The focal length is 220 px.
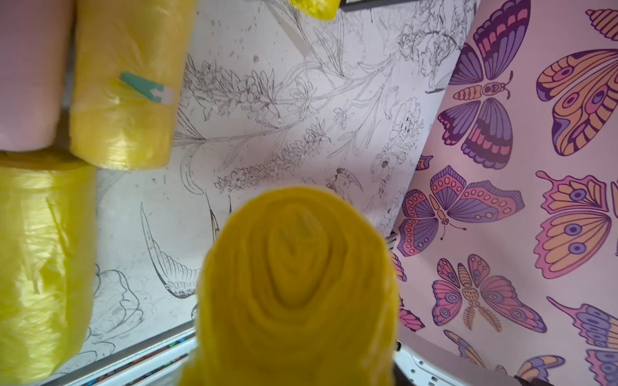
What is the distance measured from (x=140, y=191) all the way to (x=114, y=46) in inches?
4.23

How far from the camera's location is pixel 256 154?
241 mm

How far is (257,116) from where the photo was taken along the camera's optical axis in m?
0.225

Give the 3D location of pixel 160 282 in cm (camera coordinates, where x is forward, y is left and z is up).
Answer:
(22.4, 14.3, -9.0)

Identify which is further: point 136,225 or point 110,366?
point 110,366

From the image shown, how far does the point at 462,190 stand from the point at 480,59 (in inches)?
11.15

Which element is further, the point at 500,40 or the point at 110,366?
the point at 500,40

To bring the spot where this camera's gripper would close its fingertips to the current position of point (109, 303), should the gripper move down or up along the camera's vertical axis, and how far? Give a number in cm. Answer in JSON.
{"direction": "down", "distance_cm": 4.8}

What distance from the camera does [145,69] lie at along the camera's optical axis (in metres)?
0.120

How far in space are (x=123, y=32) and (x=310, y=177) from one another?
0.767 ft

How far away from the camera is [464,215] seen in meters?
0.529

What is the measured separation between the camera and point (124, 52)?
0.114m

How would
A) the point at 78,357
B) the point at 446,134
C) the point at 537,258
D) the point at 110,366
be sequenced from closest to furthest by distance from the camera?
the point at 78,357, the point at 110,366, the point at 537,258, the point at 446,134

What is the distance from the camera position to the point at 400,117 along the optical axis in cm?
41.4

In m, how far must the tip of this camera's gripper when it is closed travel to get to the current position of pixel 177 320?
0.235

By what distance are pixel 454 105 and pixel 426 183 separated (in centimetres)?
18.9

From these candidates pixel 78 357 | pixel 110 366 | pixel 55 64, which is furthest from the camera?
pixel 110 366

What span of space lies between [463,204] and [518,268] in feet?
0.514

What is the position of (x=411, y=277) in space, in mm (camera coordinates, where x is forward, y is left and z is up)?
(635, -329, -242)

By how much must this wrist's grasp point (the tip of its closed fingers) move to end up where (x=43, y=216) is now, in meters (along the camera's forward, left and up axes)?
(0.024, 0.140, 0.036)

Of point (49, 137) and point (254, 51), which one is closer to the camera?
point (49, 137)

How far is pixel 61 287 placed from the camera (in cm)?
13.3

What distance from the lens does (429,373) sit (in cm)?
32.3

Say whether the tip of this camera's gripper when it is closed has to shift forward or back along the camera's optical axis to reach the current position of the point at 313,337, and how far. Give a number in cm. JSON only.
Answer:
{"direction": "back", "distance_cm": 2.4}

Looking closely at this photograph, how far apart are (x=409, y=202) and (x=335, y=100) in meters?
0.455

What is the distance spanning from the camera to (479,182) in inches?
19.79

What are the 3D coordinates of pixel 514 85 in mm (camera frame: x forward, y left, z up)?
(452, -452, 203)
